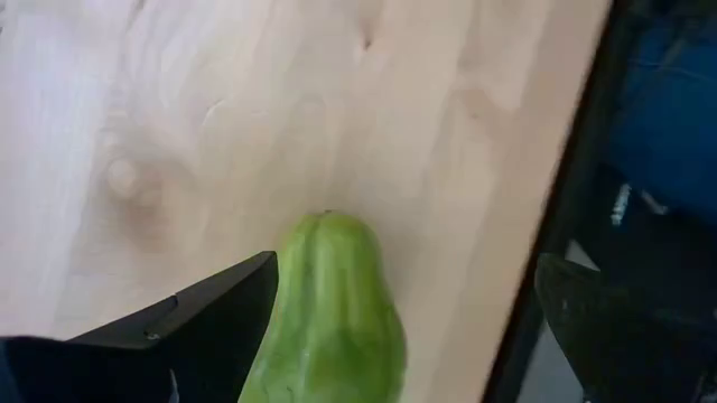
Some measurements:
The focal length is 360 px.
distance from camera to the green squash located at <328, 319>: 14 centimeters.
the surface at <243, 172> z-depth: 16 centimeters.
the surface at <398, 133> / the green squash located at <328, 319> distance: 10 centimeters.
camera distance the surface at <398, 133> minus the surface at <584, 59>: -3 centimeters.
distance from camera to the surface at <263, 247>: 17 centimeters.
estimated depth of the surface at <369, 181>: 18 centimeters.
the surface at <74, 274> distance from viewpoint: 14 centimeters.
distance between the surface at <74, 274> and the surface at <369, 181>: 13 centimeters.
